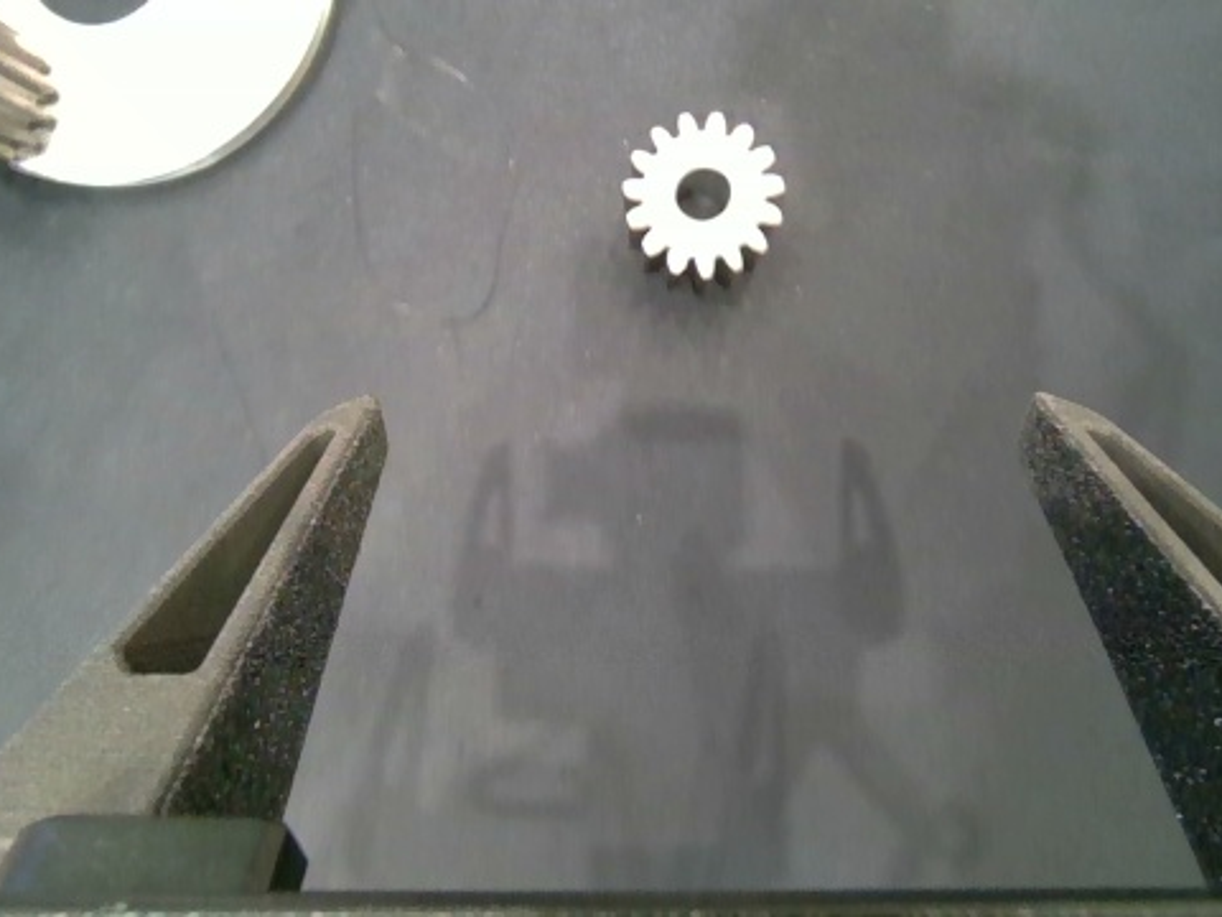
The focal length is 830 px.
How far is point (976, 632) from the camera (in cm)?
24.8
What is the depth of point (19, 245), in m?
0.251
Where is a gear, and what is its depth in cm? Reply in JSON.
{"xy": [703, 192], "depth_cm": 22.4}
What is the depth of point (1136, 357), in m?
0.241
